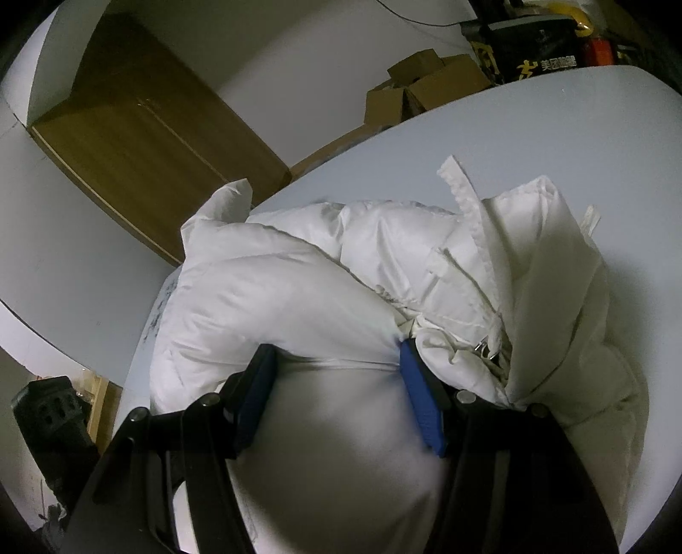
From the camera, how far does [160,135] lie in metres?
0.90

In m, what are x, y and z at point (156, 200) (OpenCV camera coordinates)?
(-0.753, -0.340, 0.861)

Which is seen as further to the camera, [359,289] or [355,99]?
[355,99]

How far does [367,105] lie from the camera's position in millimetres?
1056

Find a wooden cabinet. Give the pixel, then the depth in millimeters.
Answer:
(141, 141), 803 millimeters

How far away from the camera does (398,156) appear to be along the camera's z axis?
0.30 m

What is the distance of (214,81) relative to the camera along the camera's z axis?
4.005 feet

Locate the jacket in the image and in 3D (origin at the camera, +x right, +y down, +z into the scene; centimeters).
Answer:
(264,290), at (-3.8, 0.4, 13.3)

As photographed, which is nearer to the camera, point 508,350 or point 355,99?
point 508,350

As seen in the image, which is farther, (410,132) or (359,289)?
(410,132)

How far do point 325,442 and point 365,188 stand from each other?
0.873 ft

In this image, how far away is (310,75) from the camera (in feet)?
3.99

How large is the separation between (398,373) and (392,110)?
1117 millimetres

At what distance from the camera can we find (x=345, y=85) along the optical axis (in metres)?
1.26

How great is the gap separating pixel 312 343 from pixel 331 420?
0.04 metres

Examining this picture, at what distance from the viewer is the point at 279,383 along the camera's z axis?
0.12 metres

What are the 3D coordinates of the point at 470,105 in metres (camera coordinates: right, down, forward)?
(0.193, -0.257, 0.283)

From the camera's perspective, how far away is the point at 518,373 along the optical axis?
8.8 cm

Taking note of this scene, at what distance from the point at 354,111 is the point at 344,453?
68.25 inches
